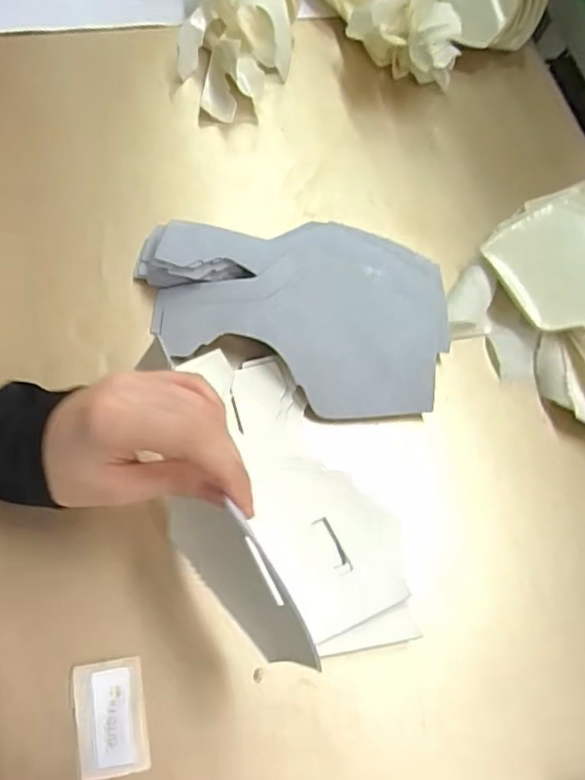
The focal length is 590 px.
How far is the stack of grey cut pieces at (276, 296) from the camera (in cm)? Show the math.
Edges: (136, 266), (448, 349)
Physical size ≈ 21.6 cm
Apparent size = √((448 - 136)² + (349 - 266)²) = 323 px
Depth = focal length · physical size / apparent size = 590 · 21.6 / 323 = 39.5 cm
